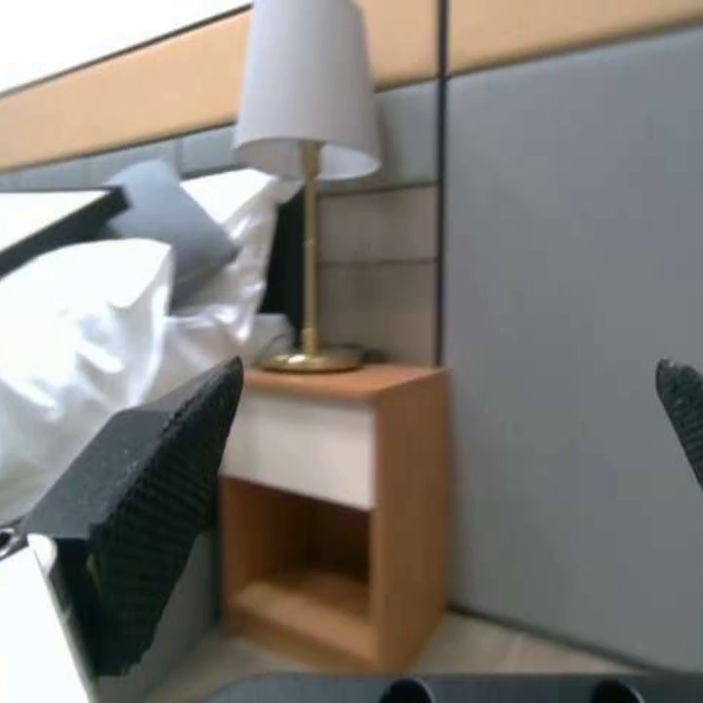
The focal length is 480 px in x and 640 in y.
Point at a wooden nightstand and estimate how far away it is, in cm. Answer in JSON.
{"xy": [336, 472], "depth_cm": 83.3}
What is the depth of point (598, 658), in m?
0.95
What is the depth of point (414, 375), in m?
0.95
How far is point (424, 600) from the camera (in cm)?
97.5
